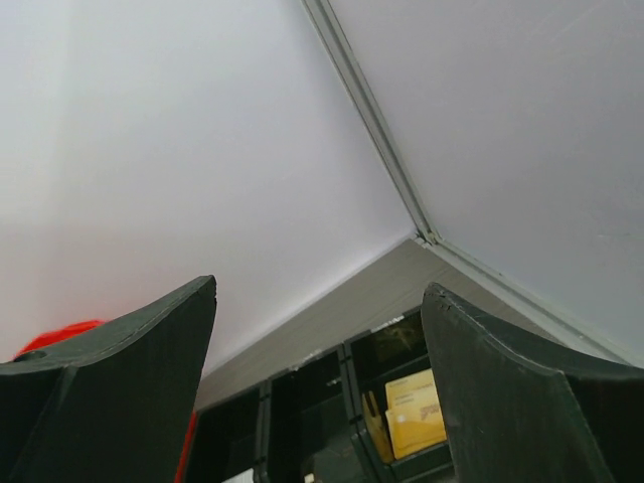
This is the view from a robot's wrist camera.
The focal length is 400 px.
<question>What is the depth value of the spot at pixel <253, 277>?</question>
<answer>76 cm</answer>
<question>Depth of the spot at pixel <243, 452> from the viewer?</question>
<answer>54 cm</answer>
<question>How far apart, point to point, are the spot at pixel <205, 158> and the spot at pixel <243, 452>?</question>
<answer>46 cm</answer>
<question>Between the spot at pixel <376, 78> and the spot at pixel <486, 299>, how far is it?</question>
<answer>38 cm</answer>
